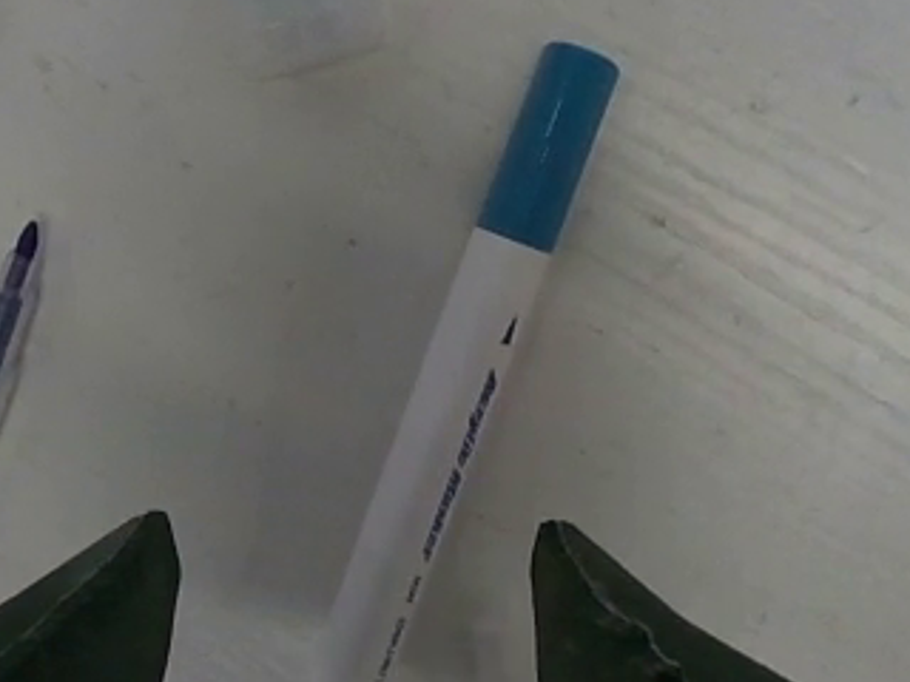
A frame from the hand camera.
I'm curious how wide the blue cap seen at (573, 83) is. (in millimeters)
12mm.
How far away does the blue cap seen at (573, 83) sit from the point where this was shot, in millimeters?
167mm.
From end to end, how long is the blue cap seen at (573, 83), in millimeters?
30mm.
